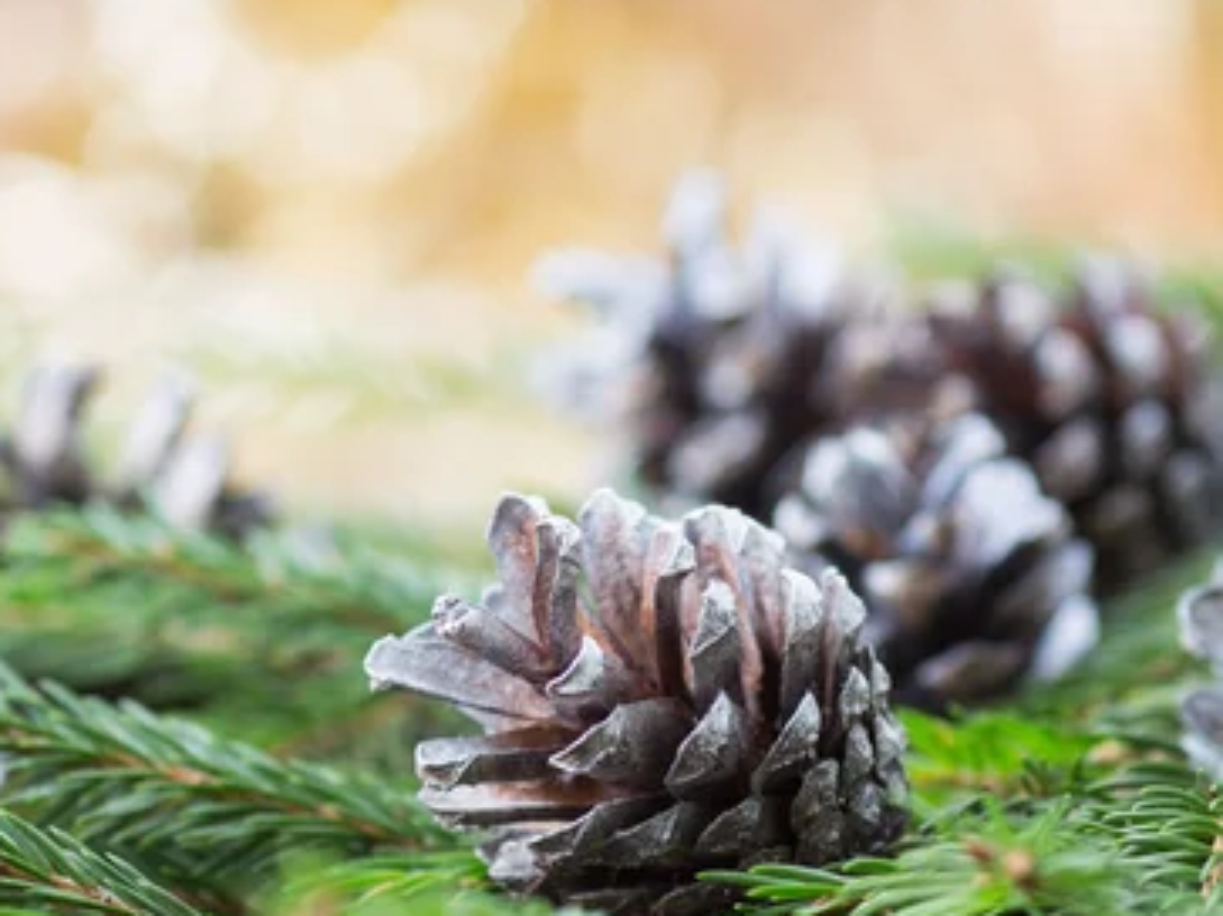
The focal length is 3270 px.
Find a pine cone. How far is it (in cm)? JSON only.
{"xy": [651, 708], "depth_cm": 31.0}
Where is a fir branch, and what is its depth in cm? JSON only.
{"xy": [173, 782], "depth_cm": 34.9}
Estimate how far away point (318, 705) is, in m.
0.401
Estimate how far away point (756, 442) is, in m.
0.442
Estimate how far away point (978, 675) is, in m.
0.389
